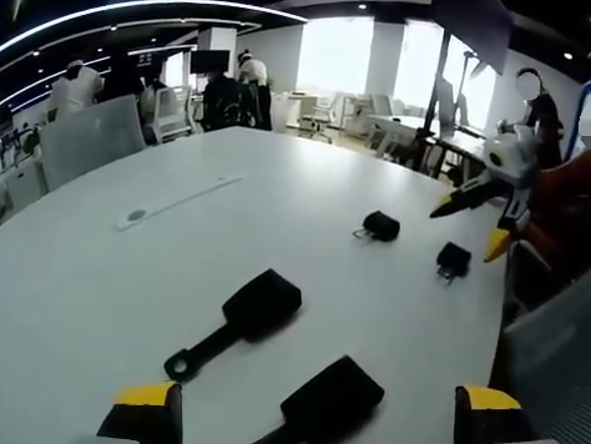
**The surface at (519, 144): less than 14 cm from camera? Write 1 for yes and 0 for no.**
0

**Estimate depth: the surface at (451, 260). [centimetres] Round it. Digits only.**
33

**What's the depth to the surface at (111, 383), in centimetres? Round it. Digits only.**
17

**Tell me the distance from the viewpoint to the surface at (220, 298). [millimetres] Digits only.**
278

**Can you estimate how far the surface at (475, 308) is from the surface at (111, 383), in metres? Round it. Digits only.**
0.43

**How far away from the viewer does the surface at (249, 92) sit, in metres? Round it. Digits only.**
2.65

